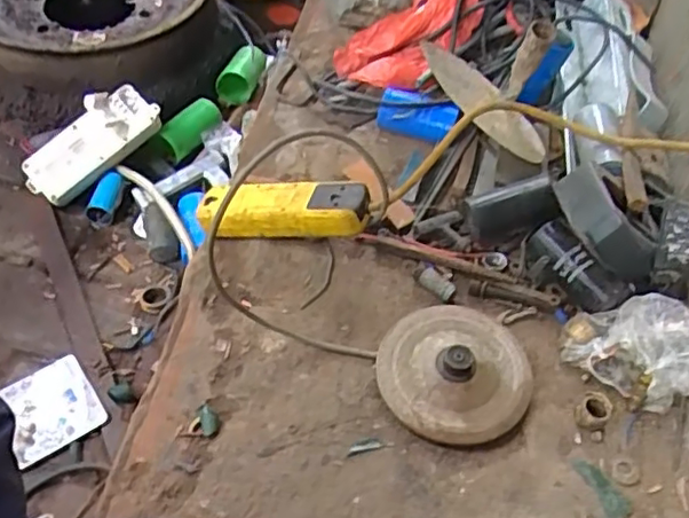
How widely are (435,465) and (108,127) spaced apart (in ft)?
2.320

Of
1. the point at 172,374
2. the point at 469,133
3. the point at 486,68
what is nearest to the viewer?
the point at 172,374

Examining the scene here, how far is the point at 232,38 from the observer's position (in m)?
1.179

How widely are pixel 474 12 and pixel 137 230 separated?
0.562 metres

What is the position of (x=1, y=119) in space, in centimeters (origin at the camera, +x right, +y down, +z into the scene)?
(-55.4, -22.4, 112.5)

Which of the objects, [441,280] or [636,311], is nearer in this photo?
[636,311]

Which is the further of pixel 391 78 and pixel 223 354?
pixel 391 78

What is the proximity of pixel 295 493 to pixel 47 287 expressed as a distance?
0.526m

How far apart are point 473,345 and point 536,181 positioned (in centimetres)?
20.6

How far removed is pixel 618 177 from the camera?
73.2 centimetres

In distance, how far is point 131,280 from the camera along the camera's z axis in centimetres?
93.0

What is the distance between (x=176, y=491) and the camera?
58.5 centimetres

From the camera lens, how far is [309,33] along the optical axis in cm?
111.3

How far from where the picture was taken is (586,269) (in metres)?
0.675

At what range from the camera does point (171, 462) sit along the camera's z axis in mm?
604

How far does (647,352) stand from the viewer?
1.987 ft

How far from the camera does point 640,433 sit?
61.5 centimetres

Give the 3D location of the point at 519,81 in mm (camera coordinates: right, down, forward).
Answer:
(213, -215, 829)

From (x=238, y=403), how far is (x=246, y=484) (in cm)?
8.2

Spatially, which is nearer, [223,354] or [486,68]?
[223,354]

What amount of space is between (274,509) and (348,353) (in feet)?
0.541

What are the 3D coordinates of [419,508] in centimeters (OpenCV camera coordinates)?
(6.4, 21.1, 56.3)

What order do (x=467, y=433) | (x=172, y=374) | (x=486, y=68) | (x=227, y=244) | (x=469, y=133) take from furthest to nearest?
(x=486, y=68)
(x=469, y=133)
(x=227, y=244)
(x=172, y=374)
(x=467, y=433)
